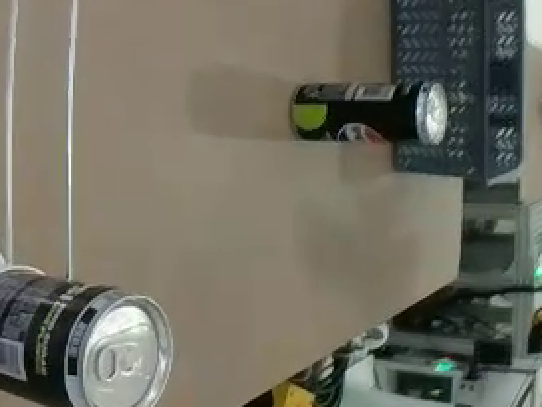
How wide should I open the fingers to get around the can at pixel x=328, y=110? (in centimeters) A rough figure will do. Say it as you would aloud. five centimetres
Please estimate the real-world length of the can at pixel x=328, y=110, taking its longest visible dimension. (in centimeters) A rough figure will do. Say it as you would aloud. fifteen centimetres
